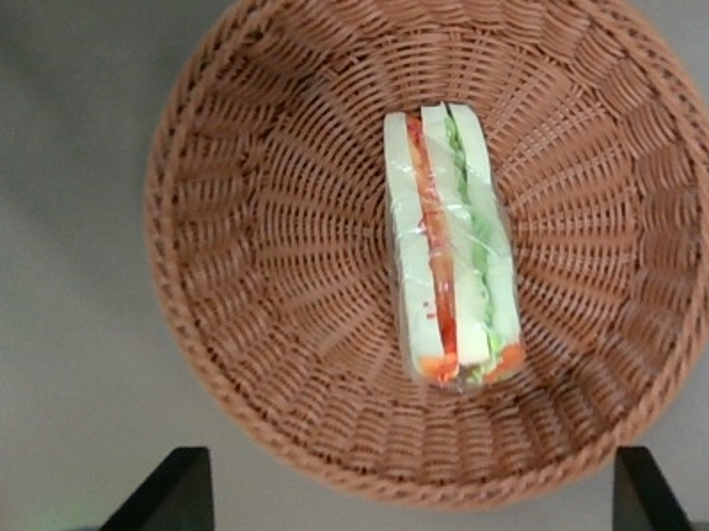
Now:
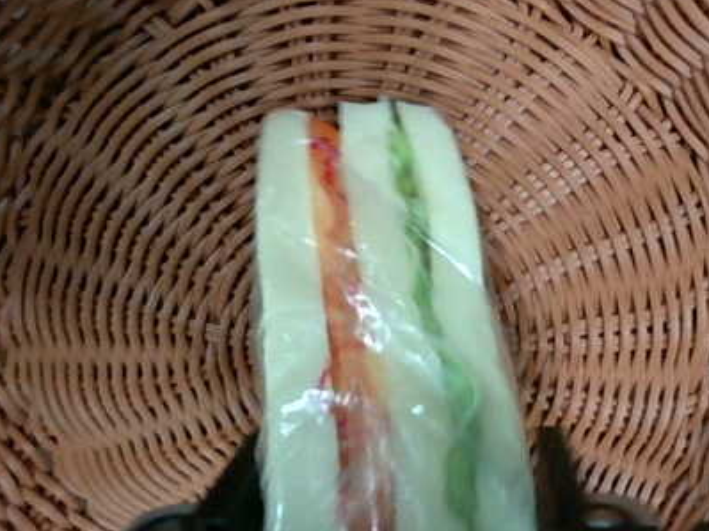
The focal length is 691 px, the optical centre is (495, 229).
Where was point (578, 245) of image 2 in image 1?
[556, 171]
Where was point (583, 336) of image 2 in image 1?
[562, 220]
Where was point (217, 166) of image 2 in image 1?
[364, 144]
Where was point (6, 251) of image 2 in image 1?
[255, 198]
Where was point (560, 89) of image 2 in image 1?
[539, 89]
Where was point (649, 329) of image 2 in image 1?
[598, 215]
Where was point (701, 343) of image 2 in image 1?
[628, 222]
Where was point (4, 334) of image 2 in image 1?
[255, 243]
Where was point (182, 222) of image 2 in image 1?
[347, 175]
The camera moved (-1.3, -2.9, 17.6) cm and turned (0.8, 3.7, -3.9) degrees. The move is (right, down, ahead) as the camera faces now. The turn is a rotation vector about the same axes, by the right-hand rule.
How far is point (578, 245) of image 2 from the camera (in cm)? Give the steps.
Match in image 1: (556, 171)
Lens distortion: small
Without the rotation = (556, 171) rotated by (-0.8, -3.7, 3.9) degrees = (515, 184)
Shift in x = 515 - 578 = -63 px
Pixels from centre = 515 - 495 = 20 px
Depth = (focal length · move right - pixels from centre · move ahead) / shift = (691 · (-1.3) - 20 · 17.6) / (-63) = (-898.3 - 352) / (-63) = -1250.3 / (-63) = 19.8 cm
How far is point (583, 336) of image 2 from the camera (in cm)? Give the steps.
Match in image 1: (562, 220)
Lens distortion: small
Without the rotation = (562, 220) rotated by (-0.8, -3.7, 3.9) degrees = (517, 233)
Shift in y = 233 - 336 = -103 px
Pixels from centre = 233 - 229 = 4 px
Depth = (focal length · move down - pixels from centre · move ahead) / shift = (691 · (-2.9) - 4 · 17.6) / (-103) = (-2003.9 - 70.4) / (-103) = -2074.3 / (-103) = 20.1 cm
